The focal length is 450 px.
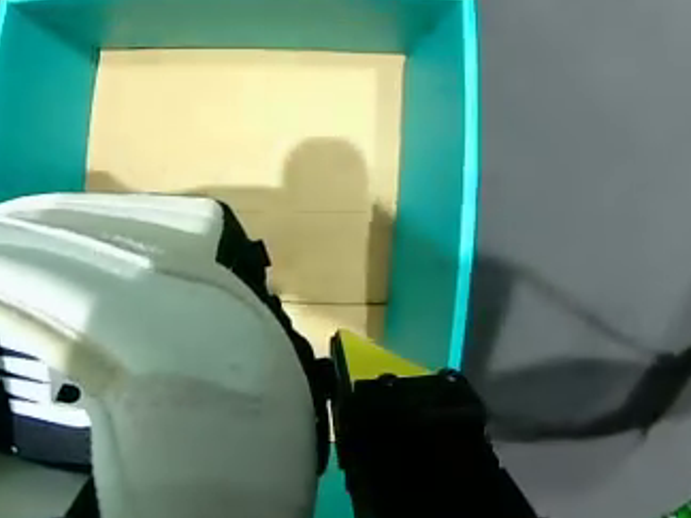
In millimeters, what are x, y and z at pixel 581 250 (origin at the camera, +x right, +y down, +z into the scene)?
(233, 1, 407)

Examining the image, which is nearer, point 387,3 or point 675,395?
point 387,3

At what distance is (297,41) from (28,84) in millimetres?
206

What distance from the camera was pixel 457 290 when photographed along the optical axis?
25.0cm

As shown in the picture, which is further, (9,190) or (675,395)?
(675,395)

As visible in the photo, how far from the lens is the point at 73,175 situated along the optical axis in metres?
0.319

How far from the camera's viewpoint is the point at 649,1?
0.368m

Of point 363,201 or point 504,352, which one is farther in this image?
point 504,352

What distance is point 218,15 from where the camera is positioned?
25.5cm

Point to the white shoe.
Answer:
(58, 301)

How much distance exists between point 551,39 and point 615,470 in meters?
0.533

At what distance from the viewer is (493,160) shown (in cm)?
38.0

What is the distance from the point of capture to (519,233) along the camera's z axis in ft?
1.298

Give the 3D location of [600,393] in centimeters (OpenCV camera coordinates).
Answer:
(28.8, 16.7, 44.4)

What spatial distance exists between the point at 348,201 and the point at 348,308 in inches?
3.57

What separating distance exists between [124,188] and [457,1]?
0.969 feet

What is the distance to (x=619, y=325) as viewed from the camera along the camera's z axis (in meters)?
0.429

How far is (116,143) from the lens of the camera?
0.338 meters
